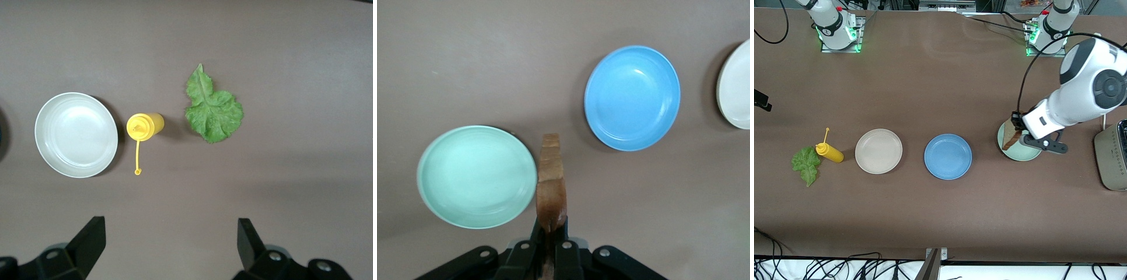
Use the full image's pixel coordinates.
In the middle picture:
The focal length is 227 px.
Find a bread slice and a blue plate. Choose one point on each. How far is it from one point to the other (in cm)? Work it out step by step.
Bread slice: pixel (551, 180), depth ≈ 14.1 cm
Blue plate: pixel (633, 98), depth ≈ 44.9 cm
Offset in the image plane ≈ 18.2 cm
Depth offset = 44.9 - 14.1 = 30.8 cm
Distance = sqrt(offset in the image plane^2 + depth offset^2) = sqrt(18.2^2 + 30.8^2) = 35.8 cm
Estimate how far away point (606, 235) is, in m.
0.527
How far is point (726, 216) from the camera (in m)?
0.594
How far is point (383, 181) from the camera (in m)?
0.395
